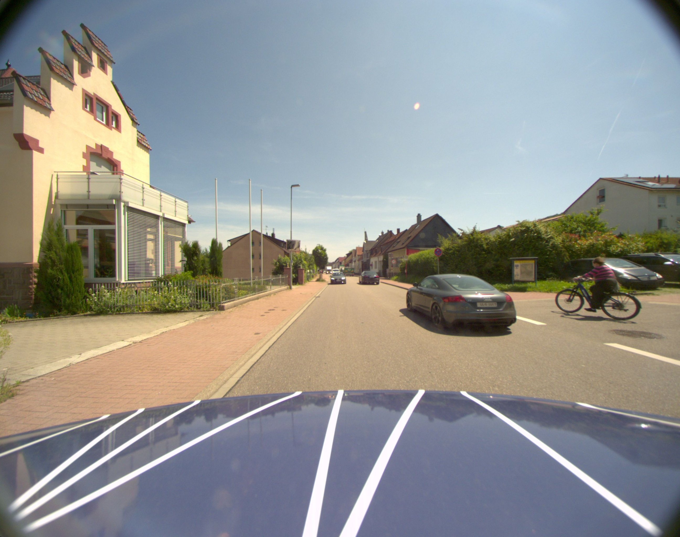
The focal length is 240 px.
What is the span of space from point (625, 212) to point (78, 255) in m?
52.9

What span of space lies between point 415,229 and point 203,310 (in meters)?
36.1

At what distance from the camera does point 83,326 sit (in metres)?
7.45

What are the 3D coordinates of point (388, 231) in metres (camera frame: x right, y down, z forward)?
(12.23, -10.18, 61.87)

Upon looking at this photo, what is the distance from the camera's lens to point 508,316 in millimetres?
4465

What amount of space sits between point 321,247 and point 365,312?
2498 cm

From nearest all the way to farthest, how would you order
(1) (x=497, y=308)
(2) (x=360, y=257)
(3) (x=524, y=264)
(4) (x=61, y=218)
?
1. (1) (x=497, y=308)
2. (4) (x=61, y=218)
3. (3) (x=524, y=264)
4. (2) (x=360, y=257)

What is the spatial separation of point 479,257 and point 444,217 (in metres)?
21.3

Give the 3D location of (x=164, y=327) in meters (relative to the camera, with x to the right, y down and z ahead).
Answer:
(-5.15, 1.64, 6.94)

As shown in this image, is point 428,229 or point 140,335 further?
point 428,229

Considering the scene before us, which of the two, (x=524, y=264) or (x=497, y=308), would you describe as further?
(x=524, y=264)

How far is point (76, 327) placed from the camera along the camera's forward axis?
736 cm

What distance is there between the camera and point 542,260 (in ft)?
48.1

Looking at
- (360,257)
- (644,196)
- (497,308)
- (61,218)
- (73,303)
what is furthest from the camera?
(360,257)

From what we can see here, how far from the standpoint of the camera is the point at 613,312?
6.30 meters

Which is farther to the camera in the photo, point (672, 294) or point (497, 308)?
point (672, 294)

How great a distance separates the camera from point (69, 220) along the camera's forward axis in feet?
34.1

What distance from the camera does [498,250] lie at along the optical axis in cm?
1523

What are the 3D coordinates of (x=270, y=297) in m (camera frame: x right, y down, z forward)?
(-4.07, 1.52, 13.71)

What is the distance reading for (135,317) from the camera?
28.6ft

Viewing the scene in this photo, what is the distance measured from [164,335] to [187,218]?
10.3 meters

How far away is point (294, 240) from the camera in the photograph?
18.6 m

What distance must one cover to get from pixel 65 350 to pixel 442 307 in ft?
27.2
